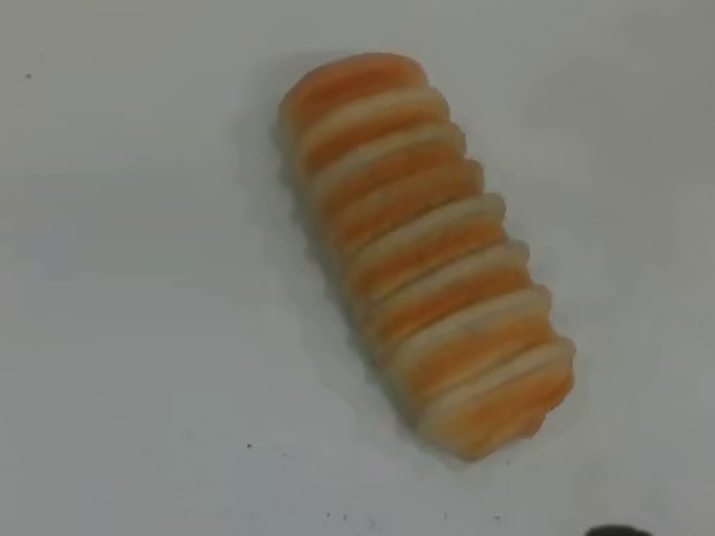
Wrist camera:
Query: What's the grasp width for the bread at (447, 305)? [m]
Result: approximately 0.055 m
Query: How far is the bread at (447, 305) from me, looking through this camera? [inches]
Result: approximately 13.8 in
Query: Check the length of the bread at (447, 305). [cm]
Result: approximately 12.7 cm
